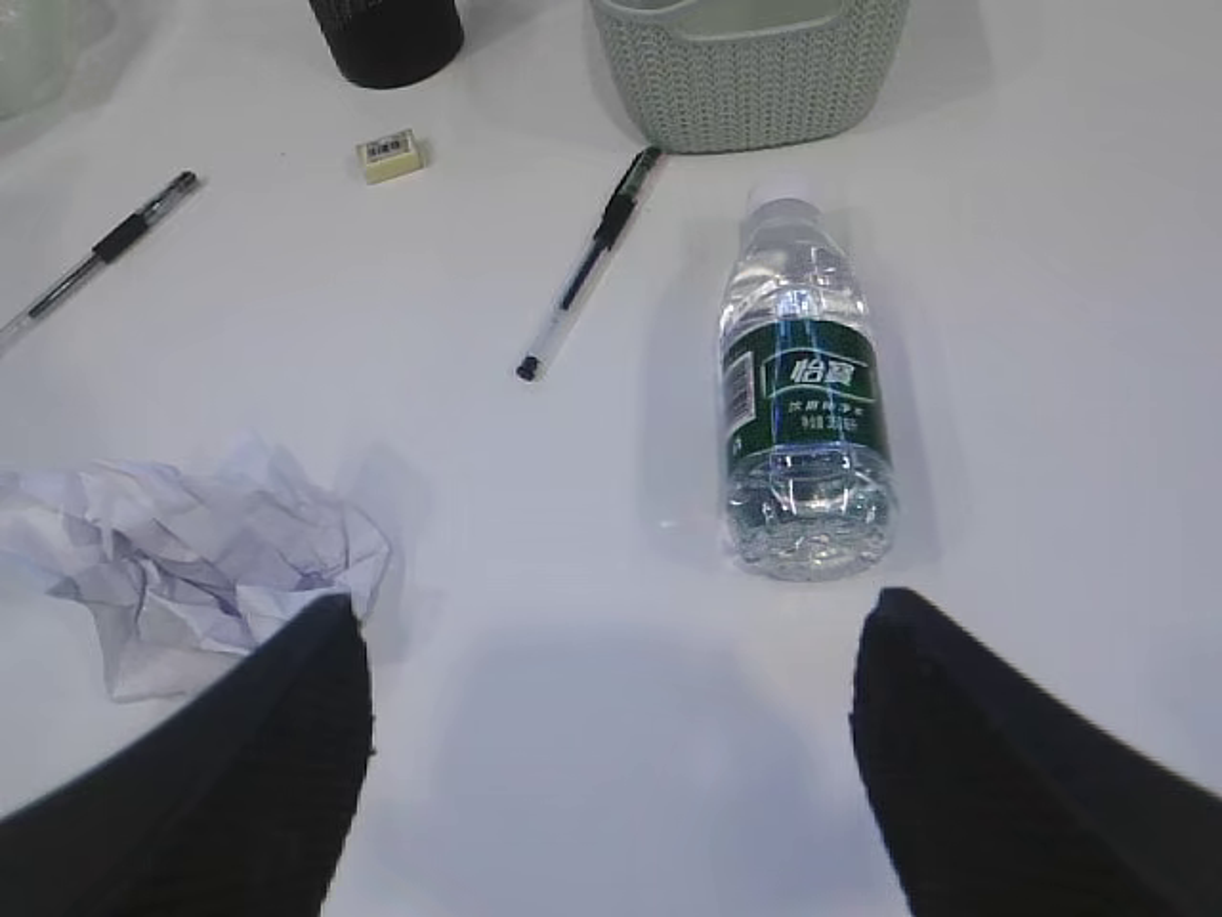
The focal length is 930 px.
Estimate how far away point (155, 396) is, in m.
0.456
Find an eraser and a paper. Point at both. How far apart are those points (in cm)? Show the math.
Eraser: at (388, 155), depth ≈ 50.6 cm
Paper: at (182, 554), depth ≈ 32.5 cm
Offset across the image ≈ 19.1 cm
Depth offset = 50.6 − 32.5 = 18.1 cm
Distance = √(offset across the image² + depth offset²) = √(19.1² + 18.1²) = 26.3 cm
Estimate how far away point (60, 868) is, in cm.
6.4
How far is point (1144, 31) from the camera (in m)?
0.491
